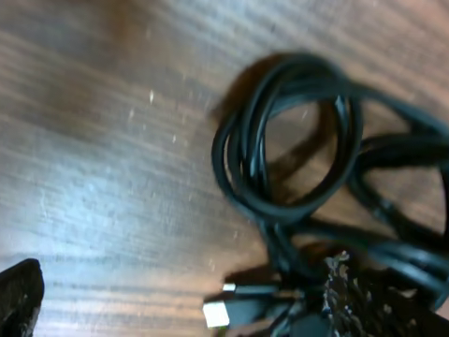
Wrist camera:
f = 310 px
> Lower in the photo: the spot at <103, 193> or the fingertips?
The fingertips are lower in the photo.
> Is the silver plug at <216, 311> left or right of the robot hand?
Right, that's it.
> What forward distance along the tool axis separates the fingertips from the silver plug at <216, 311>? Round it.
About 0.05 metres, forward only.
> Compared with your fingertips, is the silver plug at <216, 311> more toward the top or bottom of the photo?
The silver plug at <216, 311> is closer to the bottom edge than the fingertips.
